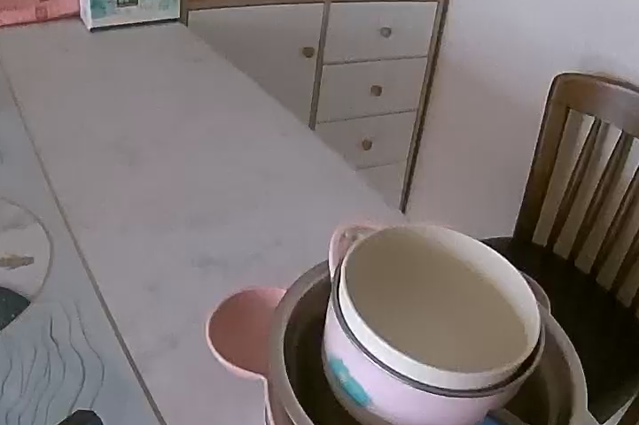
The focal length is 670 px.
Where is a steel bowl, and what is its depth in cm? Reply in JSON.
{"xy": [291, 353], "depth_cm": 36.6}
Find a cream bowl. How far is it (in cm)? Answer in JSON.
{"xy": [441, 309], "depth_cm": 35.0}
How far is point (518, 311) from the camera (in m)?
0.35
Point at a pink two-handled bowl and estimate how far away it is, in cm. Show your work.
Pixel: (388, 397)
Edges: (324, 324), (543, 347)
Size in pixels = sqrt((543 - 324)**2 + (347 - 324)**2) = 220 px
True size ~ 11.7 cm
Depth = focal length * true size / size in pixels = 670 * 11.7 / 220 = 35.6 cm
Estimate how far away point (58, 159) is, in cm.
67.9
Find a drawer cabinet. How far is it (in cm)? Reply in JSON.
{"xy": [370, 61], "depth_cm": 137.5}
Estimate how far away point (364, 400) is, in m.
0.34
